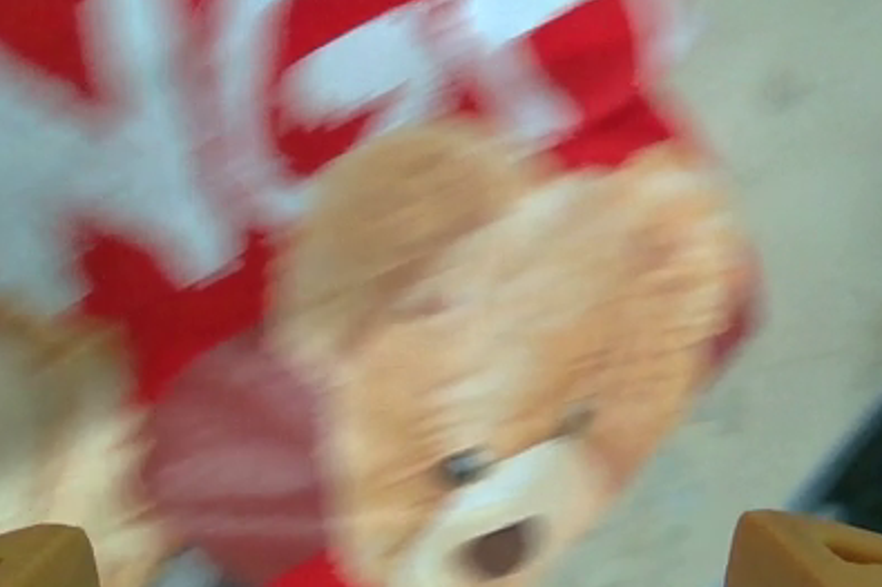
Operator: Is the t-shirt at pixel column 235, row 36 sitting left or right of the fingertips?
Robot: Left.
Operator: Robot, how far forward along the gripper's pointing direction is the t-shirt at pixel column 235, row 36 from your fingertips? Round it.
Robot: 0.08 m.
